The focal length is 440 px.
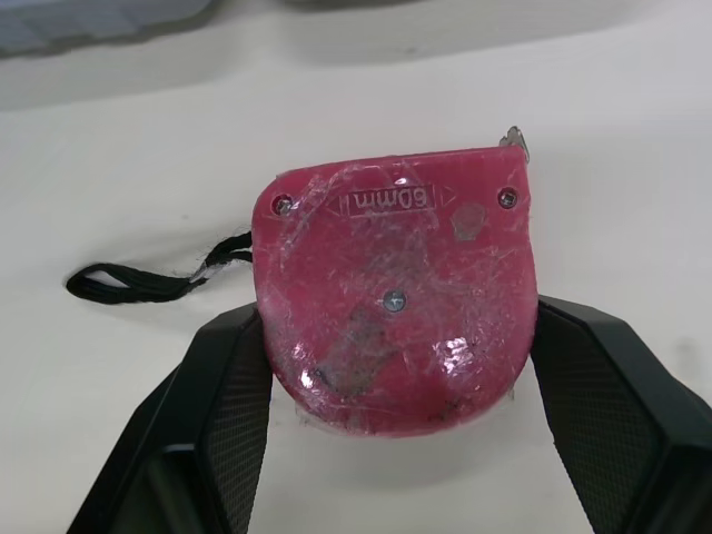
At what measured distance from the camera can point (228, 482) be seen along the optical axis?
0.210ft

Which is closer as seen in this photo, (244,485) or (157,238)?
(244,485)

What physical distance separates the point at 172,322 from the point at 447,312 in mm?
66

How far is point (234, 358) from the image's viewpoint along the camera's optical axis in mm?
71

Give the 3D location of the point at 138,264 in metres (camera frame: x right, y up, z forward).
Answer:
(-0.054, 0.001, 0.107)

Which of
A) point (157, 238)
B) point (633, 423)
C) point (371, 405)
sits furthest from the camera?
point (157, 238)

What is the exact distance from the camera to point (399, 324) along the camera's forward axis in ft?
0.278

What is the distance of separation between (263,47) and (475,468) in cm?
11.4

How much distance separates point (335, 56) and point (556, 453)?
10.8 cm

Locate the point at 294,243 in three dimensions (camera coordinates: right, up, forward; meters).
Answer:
(-0.013, 0.005, 0.088)

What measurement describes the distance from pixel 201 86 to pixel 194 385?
0.081 metres

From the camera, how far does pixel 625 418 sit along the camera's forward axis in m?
0.063

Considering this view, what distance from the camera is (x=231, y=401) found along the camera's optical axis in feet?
0.220

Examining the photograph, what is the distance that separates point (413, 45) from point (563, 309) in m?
0.077

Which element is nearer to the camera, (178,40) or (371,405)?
(371,405)

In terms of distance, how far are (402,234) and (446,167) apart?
0.053ft

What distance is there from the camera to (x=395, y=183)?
0.088m

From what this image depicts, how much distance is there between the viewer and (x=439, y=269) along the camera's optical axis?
8.6 centimetres

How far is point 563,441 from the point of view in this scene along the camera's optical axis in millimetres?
84

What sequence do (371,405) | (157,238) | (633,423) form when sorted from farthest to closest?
(157,238) > (371,405) > (633,423)

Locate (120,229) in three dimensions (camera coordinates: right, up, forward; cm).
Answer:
(-5.9, 0.9, 10.8)

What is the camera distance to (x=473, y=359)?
0.083 metres

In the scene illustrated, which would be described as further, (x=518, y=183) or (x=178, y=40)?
(x=178, y=40)
